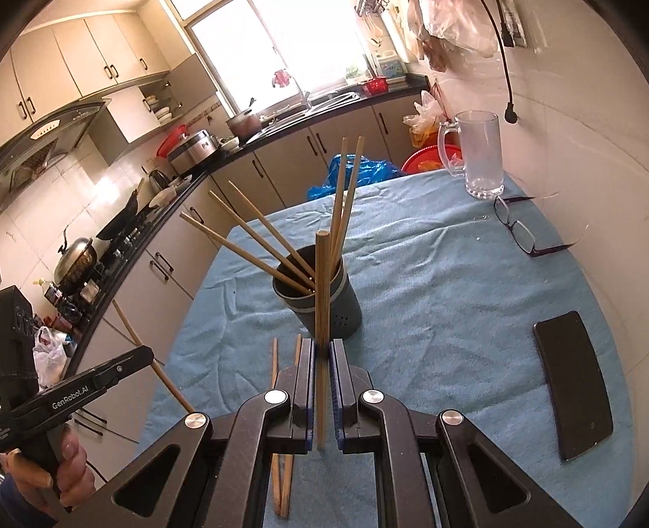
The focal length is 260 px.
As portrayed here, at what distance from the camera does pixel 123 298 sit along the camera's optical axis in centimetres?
80.4

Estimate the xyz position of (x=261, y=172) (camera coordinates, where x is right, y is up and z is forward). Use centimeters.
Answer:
(-38.5, 56.7, 149.2)

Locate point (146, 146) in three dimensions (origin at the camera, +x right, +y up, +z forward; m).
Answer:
(-1.393, 0.962, 1.521)

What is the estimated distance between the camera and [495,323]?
24.3 centimetres

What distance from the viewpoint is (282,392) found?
7.6 cm

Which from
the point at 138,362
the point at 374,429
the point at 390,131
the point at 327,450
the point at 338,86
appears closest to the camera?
the point at 374,429

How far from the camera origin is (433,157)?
0.831 m

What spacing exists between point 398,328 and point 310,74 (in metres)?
1.922

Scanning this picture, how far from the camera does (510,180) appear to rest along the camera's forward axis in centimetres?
40.3

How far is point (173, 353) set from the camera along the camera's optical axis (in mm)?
407

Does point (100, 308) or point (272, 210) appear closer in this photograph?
point (100, 308)

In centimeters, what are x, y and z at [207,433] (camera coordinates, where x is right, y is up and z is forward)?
(-3.3, -4.8, 5.6)

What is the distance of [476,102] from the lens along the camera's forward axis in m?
0.619

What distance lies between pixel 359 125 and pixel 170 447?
57.42 inches

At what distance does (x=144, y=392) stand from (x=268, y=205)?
132.1 centimetres

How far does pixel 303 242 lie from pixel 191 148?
4.469 ft

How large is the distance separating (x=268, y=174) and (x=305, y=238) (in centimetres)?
114.8

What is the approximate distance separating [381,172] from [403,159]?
0.763 metres

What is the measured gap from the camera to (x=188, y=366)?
14.63 inches

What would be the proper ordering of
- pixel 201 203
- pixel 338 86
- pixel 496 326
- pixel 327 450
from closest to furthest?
pixel 327 450 < pixel 496 326 < pixel 201 203 < pixel 338 86

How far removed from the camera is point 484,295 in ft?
0.900

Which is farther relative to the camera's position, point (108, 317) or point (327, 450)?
point (108, 317)

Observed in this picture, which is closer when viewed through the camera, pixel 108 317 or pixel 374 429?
pixel 374 429
